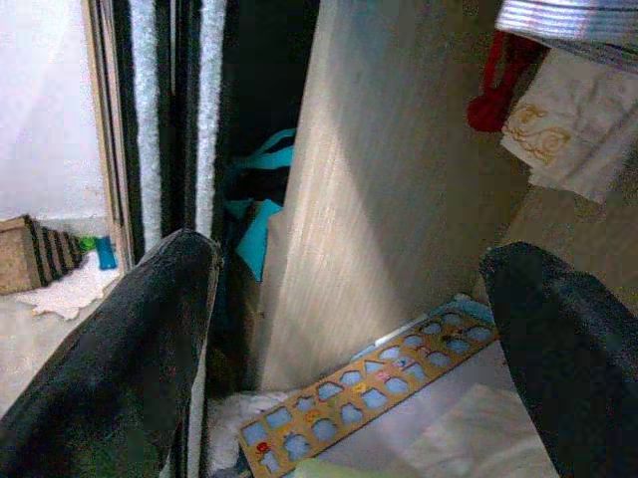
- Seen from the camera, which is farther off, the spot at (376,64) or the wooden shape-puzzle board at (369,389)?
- The wooden shape-puzzle board at (369,389)
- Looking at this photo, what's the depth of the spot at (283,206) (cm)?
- Approx. 43.5 centimeters
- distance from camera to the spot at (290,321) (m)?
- Approx. 0.531 meters
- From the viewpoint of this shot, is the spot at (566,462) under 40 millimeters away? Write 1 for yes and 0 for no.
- 0
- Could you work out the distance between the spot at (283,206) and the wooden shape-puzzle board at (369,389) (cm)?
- Approx. 30.0 centimeters
